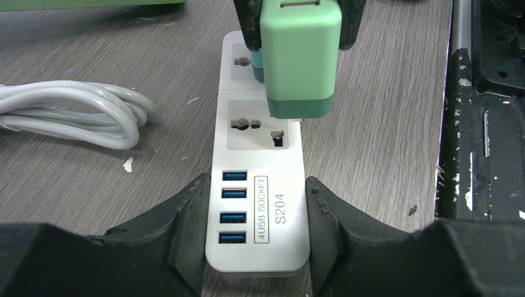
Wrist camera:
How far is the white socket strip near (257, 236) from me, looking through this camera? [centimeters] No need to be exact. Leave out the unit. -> 12
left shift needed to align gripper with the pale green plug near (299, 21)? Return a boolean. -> False
